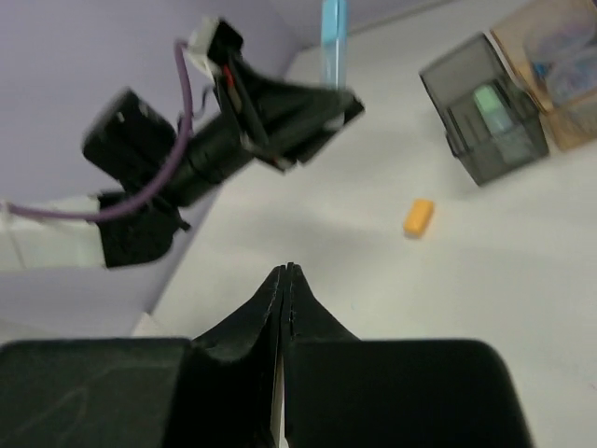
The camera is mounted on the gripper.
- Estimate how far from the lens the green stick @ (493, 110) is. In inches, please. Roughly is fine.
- approx. 16 inches
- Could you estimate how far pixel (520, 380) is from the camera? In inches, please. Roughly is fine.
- approx. 11 inches
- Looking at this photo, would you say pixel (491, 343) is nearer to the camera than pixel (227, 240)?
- yep
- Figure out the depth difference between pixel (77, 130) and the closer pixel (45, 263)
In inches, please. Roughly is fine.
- approx. 12 inches
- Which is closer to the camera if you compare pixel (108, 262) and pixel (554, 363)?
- pixel (554, 363)
